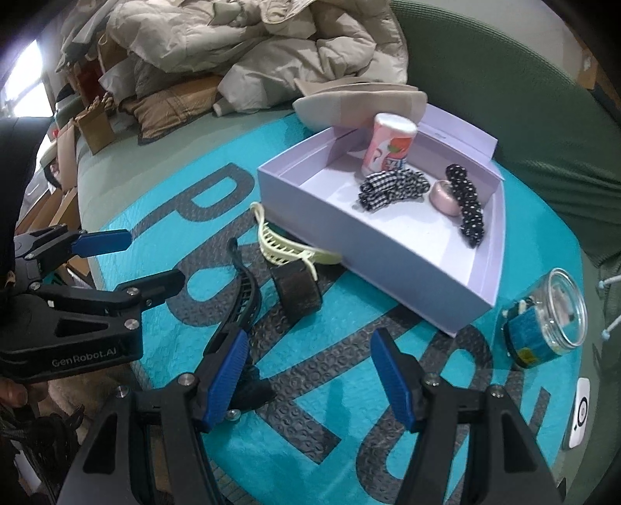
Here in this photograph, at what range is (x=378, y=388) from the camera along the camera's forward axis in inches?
6.23

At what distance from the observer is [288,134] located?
1.103ft

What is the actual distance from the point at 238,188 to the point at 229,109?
28.7cm

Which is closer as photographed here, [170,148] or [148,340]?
[148,340]

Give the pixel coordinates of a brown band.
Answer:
(297, 295)

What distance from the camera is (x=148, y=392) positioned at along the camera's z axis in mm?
66

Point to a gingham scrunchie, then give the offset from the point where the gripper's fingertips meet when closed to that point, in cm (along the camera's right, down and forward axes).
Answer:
(392, 187), offset (9.0, -12.6, 10.7)

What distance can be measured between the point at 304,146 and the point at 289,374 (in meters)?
0.215

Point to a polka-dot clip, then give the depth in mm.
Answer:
(466, 202), 218 mm

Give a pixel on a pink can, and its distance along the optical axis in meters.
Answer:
(388,143), 0.219 meters

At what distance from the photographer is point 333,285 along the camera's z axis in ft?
0.665

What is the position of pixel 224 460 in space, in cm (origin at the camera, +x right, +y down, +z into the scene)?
(-6.0, 13.7, 12.4)

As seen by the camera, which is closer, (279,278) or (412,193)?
(279,278)

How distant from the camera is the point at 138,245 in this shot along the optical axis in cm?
22.0

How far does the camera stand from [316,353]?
17.3cm

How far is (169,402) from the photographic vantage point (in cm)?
6.0

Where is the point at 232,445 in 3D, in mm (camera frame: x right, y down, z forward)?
(-54, 125, 131)

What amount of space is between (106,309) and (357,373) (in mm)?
168

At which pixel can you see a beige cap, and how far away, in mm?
(361, 103), 210 mm

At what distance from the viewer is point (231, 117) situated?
405 mm

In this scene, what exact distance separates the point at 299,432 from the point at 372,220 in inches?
8.04

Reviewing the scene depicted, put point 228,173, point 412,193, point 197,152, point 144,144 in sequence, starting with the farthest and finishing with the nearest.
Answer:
point 144,144 → point 197,152 → point 228,173 → point 412,193

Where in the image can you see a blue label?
(527, 329)
